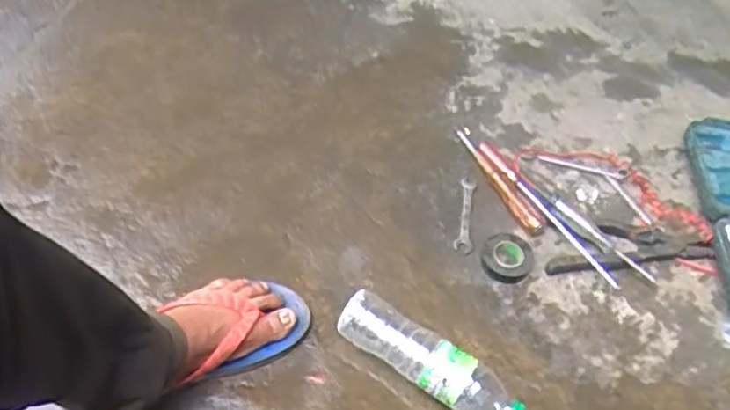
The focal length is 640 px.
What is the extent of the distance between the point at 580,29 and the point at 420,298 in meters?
0.607

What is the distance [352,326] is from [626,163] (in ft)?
1.596

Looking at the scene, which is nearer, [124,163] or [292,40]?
[124,163]

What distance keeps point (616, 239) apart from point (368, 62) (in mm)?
468

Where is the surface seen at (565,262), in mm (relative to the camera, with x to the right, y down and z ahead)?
(255, 73, 819)

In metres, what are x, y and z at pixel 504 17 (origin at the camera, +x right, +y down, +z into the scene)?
(0.242, -0.326, 1.118)

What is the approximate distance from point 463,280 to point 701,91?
1.815 ft

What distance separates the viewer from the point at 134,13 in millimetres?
1063

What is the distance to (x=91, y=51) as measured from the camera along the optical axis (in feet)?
3.298

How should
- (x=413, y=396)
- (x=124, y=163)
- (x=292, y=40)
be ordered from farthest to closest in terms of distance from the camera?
(x=292, y=40), (x=124, y=163), (x=413, y=396)

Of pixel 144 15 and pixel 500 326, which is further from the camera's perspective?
pixel 144 15

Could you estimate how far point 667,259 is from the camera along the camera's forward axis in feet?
2.749

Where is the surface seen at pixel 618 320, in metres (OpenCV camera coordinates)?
(0.311, 0.142, 0.790)

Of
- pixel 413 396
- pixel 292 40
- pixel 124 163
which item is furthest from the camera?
pixel 292 40

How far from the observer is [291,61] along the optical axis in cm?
100.4

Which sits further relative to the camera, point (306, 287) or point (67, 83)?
point (67, 83)

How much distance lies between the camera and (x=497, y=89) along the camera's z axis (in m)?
1.023

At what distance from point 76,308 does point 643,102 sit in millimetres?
899

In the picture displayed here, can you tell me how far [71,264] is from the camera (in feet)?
1.401

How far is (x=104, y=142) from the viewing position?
887mm

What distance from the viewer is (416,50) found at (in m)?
1.058

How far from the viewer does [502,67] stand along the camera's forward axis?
1.054 meters

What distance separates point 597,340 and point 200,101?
0.627 m
